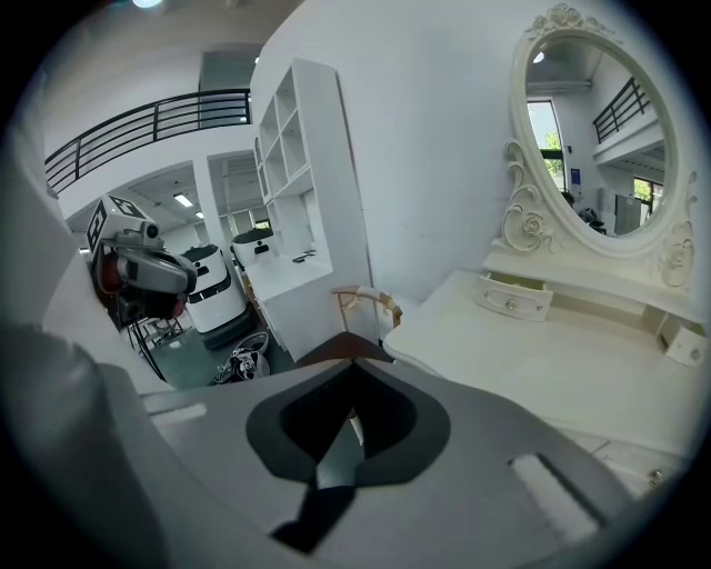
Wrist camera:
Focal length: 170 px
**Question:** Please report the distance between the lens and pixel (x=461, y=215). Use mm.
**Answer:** 545 mm

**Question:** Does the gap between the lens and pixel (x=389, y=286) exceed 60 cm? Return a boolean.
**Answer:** True

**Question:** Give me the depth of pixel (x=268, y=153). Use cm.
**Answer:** 106.8 cm

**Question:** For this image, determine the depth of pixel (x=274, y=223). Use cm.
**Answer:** 157.7 cm

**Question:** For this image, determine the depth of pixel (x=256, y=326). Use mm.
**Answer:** 2087 mm

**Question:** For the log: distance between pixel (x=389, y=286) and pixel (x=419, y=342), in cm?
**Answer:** 66.8 cm

